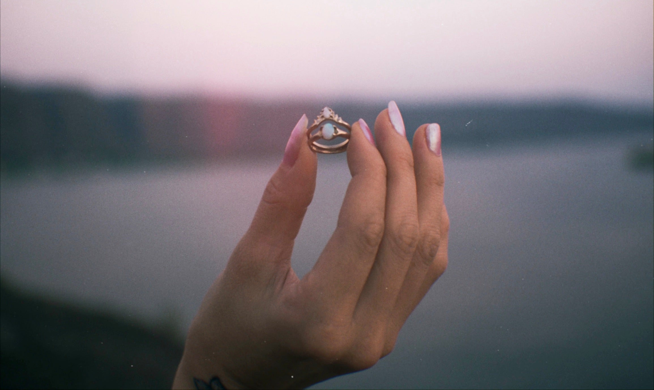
| width across the gold ring at pixel (328, 132) (cm) | 2.1 |
